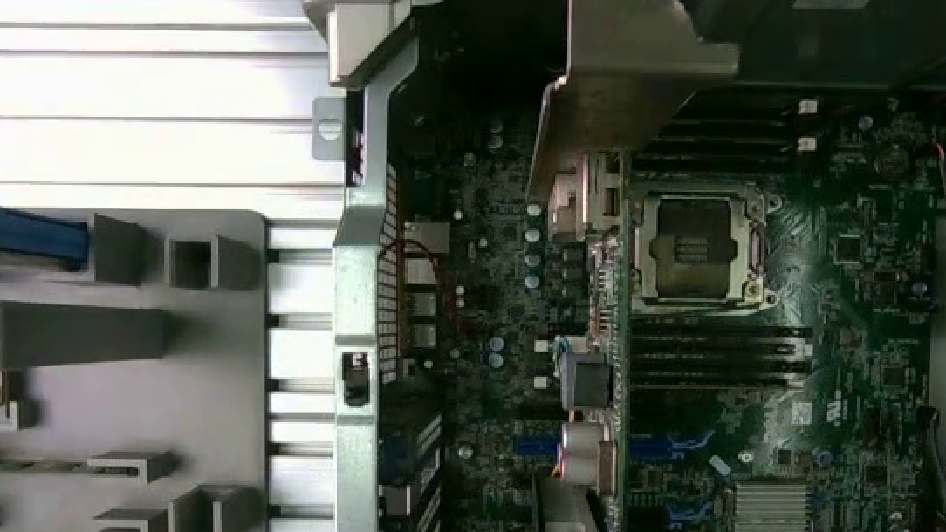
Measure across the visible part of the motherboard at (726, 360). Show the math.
Physical size: about 29.9 cm
Opposite edges: (418, 360), (927, 360)
Apparent size = 927 - 418 = 509 px
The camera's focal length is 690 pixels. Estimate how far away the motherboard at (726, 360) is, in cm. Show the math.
Depth = focal length * physical size / apparent size = 690 * 29.9 / 509 = 40.5 cm
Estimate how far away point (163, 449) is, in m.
0.42
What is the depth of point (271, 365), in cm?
42.5
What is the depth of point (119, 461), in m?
0.40
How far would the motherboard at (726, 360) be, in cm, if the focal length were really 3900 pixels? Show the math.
Depth = focal length * physical size / apparent size = 3900 * 29.9 / 509 = 229.1 cm
